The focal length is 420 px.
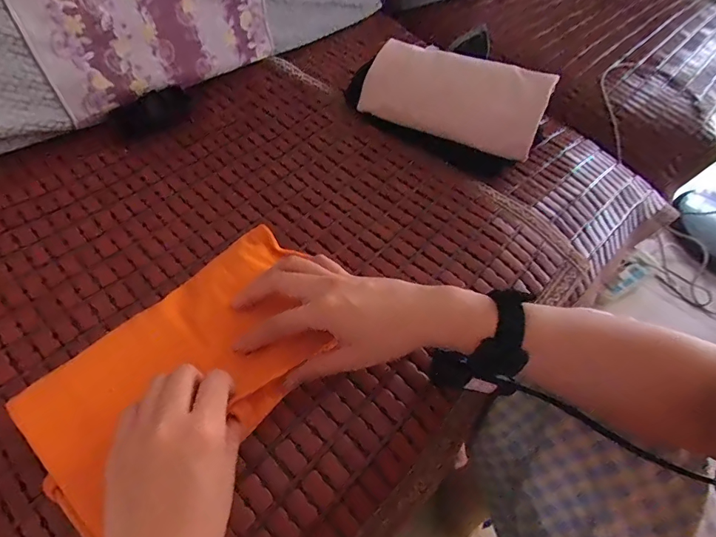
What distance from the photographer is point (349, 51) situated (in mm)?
771

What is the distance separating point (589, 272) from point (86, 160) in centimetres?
64.8

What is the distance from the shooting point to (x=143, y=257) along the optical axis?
1.425 feet

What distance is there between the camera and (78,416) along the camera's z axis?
0.29 m

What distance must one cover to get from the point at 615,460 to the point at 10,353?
0.52 metres

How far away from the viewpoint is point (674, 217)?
28.49 inches

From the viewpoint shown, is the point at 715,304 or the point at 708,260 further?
the point at 708,260

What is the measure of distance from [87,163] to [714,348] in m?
0.65

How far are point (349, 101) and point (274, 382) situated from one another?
457 mm

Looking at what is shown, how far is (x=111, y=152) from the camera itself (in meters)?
0.52

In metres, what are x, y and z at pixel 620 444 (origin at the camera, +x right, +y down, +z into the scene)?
(0.211, 0.142, 0.353)

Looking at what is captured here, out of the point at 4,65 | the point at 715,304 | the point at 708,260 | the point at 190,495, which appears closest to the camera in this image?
the point at 190,495

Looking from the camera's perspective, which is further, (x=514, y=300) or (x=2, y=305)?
(x=2, y=305)

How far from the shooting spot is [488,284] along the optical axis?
46.7 centimetres

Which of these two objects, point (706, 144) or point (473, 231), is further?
point (706, 144)

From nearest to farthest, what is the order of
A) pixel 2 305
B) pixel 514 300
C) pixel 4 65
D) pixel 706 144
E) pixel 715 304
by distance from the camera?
pixel 514 300
pixel 2 305
pixel 4 65
pixel 706 144
pixel 715 304

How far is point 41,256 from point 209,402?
0.963 feet

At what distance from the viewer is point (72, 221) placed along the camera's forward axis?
444mm

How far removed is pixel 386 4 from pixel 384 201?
57.9cm

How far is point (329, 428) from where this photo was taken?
14.15 inches

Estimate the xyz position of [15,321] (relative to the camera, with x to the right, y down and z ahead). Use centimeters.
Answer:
(-31.8, 4.9, 36.7)

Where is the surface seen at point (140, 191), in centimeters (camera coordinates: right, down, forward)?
(-26.0, -9.1, 48.3)

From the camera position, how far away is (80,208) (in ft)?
1.50
